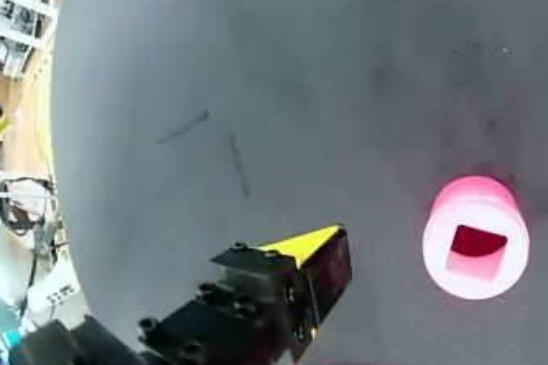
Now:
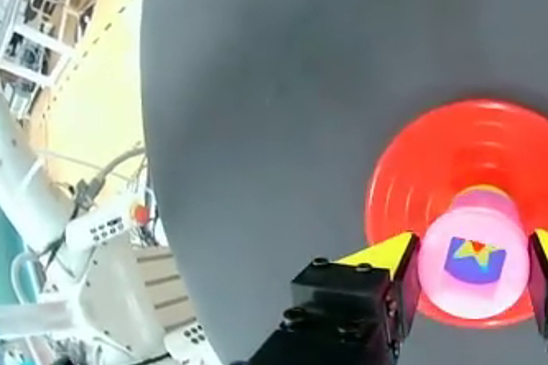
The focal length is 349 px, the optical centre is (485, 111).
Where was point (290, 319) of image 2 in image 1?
on the gripper
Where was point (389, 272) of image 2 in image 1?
on the gripper
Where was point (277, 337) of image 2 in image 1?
on the gripper
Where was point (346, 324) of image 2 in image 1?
on the gripper
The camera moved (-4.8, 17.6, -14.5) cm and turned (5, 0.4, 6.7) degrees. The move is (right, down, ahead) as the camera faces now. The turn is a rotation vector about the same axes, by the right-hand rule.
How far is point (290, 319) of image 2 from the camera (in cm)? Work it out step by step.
Match in image 1: it moves with the camera, so can't triangulate
Estimated depth ≈ 6.4 cm
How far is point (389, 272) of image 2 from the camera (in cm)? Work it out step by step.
Match in image 1: it moves with the camera, so can't triangulate
Estimated depth ≈ 8.7 cm
